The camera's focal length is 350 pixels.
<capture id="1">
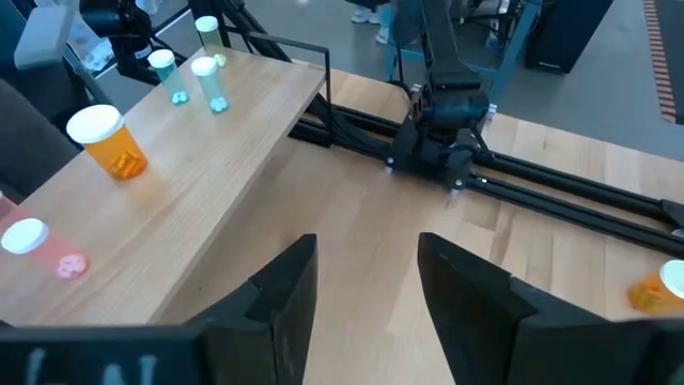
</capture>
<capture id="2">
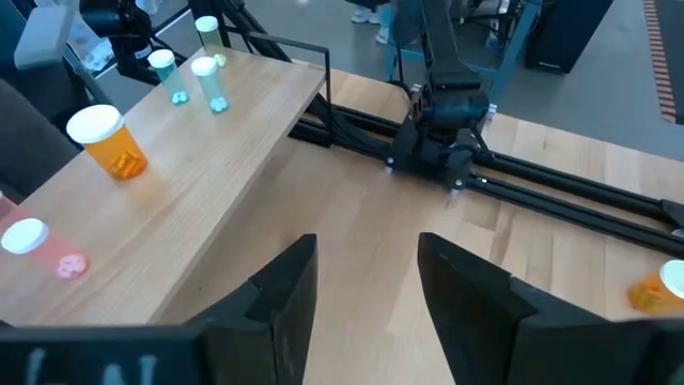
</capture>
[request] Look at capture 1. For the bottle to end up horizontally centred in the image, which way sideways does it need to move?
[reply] right
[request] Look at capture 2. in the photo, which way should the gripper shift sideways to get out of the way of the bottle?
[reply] right
